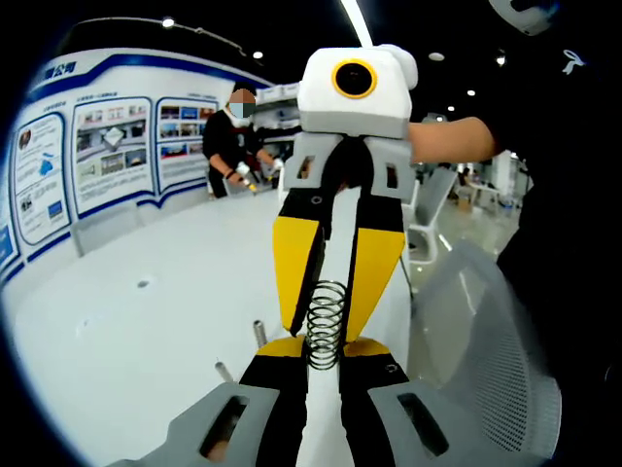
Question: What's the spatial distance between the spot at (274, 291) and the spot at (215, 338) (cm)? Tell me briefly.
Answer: Roughly 16.3 cm.

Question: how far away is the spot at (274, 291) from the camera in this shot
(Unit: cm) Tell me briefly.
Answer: Looks like 41.5 cm.

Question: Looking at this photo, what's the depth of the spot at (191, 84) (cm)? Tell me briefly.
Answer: 163.7 cm or so.

